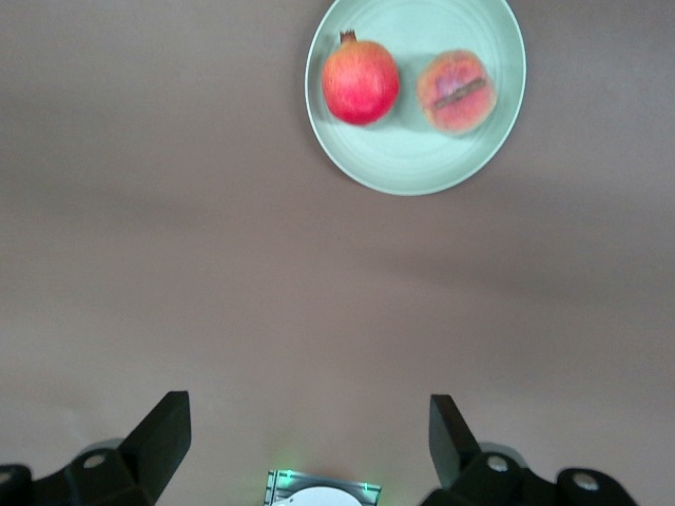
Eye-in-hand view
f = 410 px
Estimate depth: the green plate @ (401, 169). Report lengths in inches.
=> around 19 in
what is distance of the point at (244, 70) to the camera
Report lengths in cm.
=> around 44 cm
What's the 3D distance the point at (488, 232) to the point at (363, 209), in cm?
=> around 16 cm
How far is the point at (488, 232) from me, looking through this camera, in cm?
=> around 50 cm
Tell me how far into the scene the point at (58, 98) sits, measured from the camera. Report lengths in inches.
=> around 18 in
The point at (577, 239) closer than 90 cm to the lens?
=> yes
